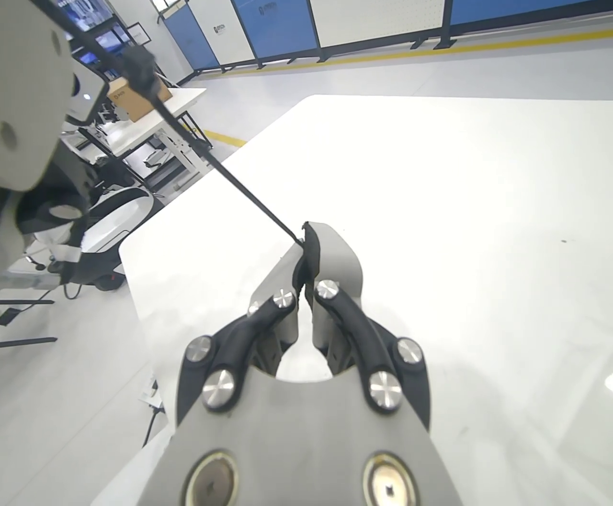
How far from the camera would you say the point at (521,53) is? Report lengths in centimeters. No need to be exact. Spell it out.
one hundred thirty-eight centimetres
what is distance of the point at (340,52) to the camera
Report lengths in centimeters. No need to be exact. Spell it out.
two hundred thirty centimetres
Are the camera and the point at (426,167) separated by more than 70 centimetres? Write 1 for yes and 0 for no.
0
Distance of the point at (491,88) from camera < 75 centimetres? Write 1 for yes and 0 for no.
0
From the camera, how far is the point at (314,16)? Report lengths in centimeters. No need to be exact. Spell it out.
two hundred twenty-one centimetres
